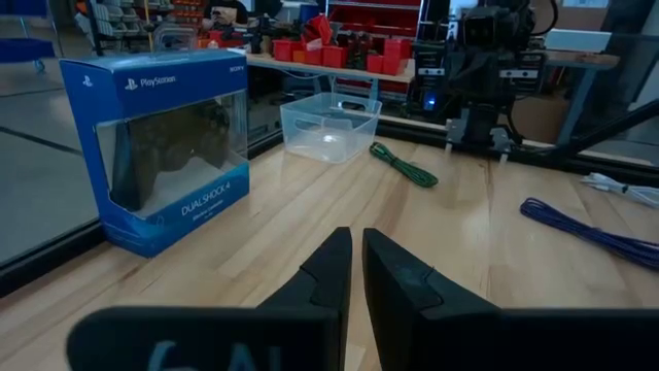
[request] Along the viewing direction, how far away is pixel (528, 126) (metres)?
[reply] 2.012 metres
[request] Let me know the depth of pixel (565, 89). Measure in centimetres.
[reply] 211.1 centimetres
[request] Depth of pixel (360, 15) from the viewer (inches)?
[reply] 141.9 inches
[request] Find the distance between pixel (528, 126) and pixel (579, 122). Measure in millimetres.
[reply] 377 millimetres
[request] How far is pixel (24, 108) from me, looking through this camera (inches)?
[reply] 129.5 inches
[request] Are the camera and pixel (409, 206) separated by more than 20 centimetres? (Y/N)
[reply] Y
